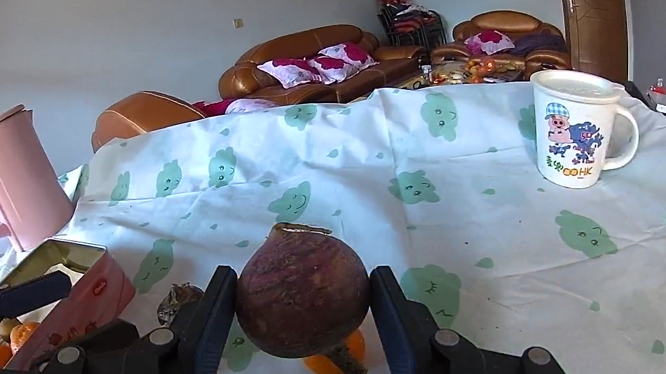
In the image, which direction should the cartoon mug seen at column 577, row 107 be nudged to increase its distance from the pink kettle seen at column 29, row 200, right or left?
Right

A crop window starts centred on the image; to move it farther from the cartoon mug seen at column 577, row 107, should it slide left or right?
Left

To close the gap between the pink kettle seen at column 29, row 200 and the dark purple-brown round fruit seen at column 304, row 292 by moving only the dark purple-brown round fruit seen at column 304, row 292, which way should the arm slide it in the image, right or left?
Left

